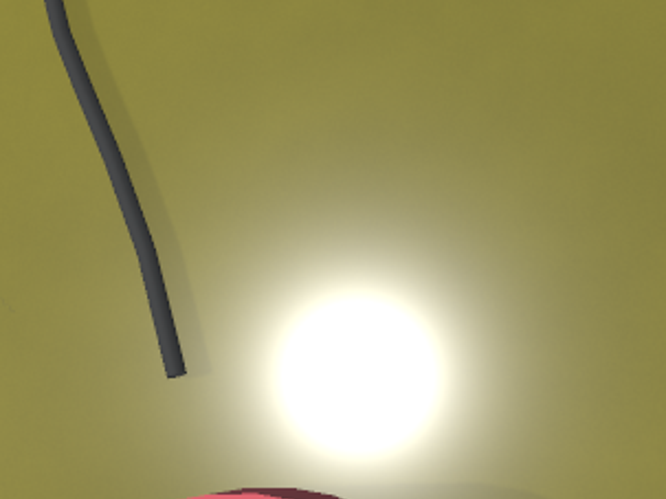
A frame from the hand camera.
Q1. Who's closer to the camera, the spot at pixel [84, 23] or the spot at pixel [500, 427]?
A1. spot at pixel [500, 427]

Q2. Say how far the spot at pixel [84, 23] is from the spot at pixel [500, 427]. (in cm) Round it. Digits only.
A2. 14

Q3. How far into the scene is the spot at pixel [295, 201], counting from the camera in cm? Round it. Digits only.
A3. 22

